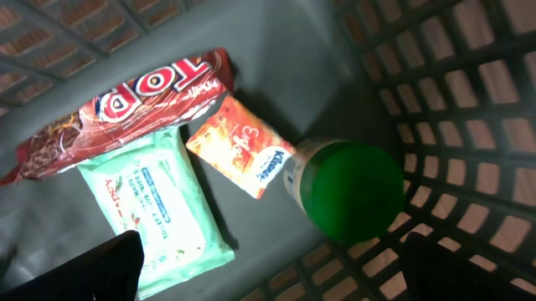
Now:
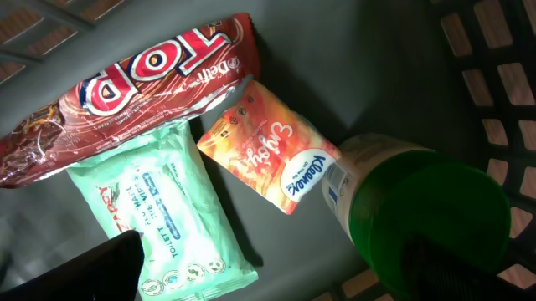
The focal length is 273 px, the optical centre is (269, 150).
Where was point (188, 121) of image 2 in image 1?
[179, 127]
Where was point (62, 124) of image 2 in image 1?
[80, 128]
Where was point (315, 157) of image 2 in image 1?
[276, 152]
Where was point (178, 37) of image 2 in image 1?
[173, 64]
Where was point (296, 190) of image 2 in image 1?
[262, 177]
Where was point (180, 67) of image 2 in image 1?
[174, 85]
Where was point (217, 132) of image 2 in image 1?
[201, 134]
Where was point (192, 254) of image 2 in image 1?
[179, 236]
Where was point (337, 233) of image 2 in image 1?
[296, 216]
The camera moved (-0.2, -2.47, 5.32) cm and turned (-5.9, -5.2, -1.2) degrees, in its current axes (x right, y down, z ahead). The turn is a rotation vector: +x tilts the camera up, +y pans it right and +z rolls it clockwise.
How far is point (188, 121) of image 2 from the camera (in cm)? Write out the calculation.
In image 1: (179, 127)
Lens distortion: small
With the camera's turn undone = (179, 127) rotated by (5.9, 5.2, 1.2) degrees = (205, 98)
Disparity in y = 98 - 121 = -23 px
Pixels from centre = 98 - 150 = -52 px
Depth = (focal length · move down - pixels from centre · move ahead) / disparity = (273 · (-2.47) - (-52) · 5.32) / (-23) = (-674.31 - (-276.64)) / (-23) = -397.67 / (-23) = 17.3 cm
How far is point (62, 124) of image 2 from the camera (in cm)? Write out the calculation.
In image 1: (80, 128)
Lens distortion: small
With the camera's turn undone = (80, 128) rotated by (5.9, 5.2, 1.2) degrees = (113, 98)
Disparity in x = 113 - 62 = 51 px
Pixels from centre = 113 - 269 = -156 px
Depth = (focal length · move right - pixels from centre · move ahead) / disparity = (273 · (-0.2) - (-156) · 5.32) / 51 = (-54.6 - (-829.92)) / 51 = 775.32 / 51 = 15.2 cm
